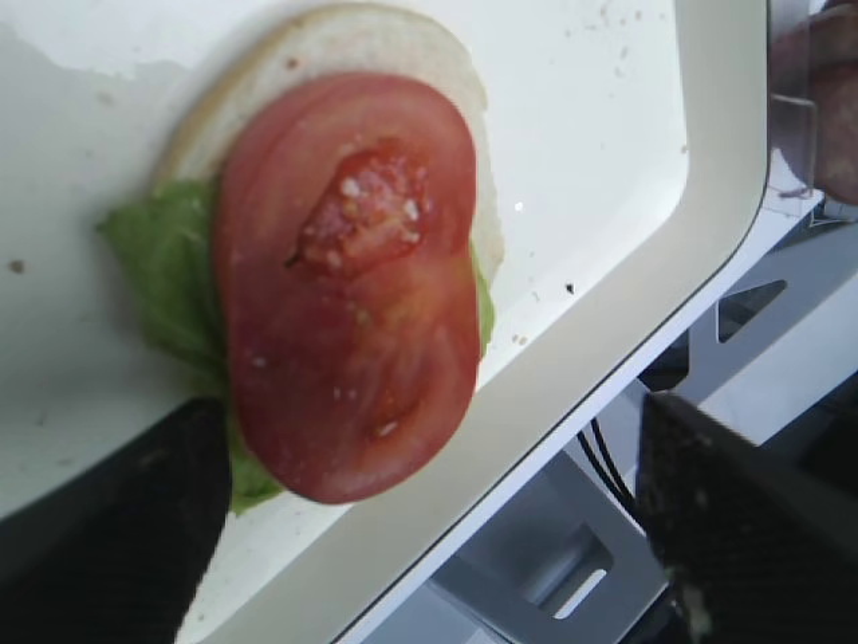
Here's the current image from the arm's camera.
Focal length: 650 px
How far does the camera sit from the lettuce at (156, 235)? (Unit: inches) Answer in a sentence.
From where the picture was taken, the lettuce at (156, 235) is about 5 inches away.
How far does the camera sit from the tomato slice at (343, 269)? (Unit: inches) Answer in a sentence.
From where the picture was taken, the tomato slice at (343, 269) is about 5 inches away.
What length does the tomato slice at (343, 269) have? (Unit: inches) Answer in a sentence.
Measured along its longest side, the tomato slice at (343, 269) is about 4 inches.
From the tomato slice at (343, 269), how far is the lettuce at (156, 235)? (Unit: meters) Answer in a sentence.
Taking depth into account, the tomato slice at (343, 269) and the lettuce at (156, 235) are 0.03 meters apart.
